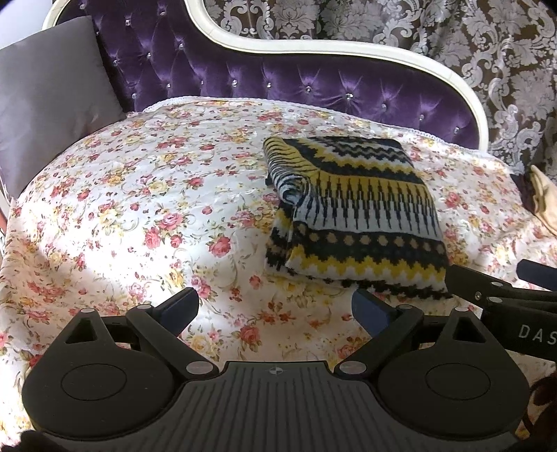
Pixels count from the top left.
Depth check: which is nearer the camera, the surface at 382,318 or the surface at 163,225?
the surface at 382,318
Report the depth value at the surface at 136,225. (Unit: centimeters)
about 25.4 centimetres
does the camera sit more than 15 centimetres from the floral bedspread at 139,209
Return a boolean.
true
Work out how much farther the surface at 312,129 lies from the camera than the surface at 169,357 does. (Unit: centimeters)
about 39.0 centimetres
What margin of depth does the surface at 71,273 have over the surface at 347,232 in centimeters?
about 3.8 centimetres
